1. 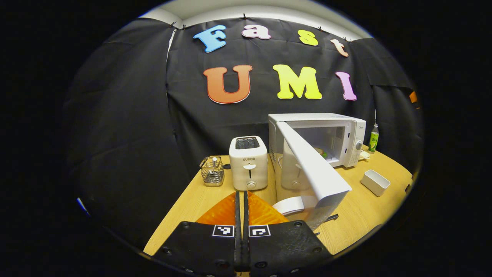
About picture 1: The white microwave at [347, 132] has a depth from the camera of 15 inches.
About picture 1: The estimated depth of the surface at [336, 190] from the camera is 3 inches.
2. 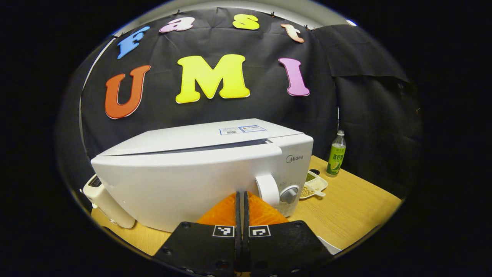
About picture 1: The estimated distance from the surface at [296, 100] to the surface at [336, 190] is 31 inches.
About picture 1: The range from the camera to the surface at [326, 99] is 28 inches.
